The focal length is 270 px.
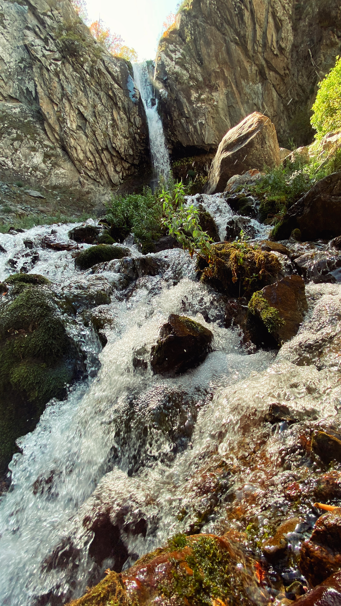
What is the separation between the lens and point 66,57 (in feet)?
52.0

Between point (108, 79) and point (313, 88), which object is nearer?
point (108, 79)

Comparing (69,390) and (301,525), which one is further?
(69,390)

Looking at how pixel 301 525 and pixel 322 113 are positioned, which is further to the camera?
pixel 322 113

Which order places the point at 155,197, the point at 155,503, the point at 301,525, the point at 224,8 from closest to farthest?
the point at 301,525 < the point at 155,503 < the point at 155,197 < the point at 224,8

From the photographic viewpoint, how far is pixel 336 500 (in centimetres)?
126

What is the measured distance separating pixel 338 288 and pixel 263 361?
1765 mm

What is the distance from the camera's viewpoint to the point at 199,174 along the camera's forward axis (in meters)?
19.3

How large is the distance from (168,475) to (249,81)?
26.3 m

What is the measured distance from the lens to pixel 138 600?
3.01 feet

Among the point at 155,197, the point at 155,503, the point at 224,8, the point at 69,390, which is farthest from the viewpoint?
the point at 224,8

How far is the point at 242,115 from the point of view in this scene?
20297mm

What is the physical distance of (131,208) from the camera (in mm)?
9656

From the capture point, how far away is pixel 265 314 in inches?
130

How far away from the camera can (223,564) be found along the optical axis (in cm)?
105

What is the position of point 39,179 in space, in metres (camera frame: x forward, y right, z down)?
(15.27, -7.50, -7.06)

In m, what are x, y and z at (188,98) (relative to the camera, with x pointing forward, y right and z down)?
(18.75, 1.29, -14.40)

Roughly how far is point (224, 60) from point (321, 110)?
1177 cm

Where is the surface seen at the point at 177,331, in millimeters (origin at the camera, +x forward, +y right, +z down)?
(3236, 88, 351)

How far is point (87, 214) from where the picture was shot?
47.8 ft

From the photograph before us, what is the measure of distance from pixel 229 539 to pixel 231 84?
25847mm

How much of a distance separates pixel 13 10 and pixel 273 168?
57.7 ft

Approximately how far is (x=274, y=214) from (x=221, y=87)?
17945 millimetres
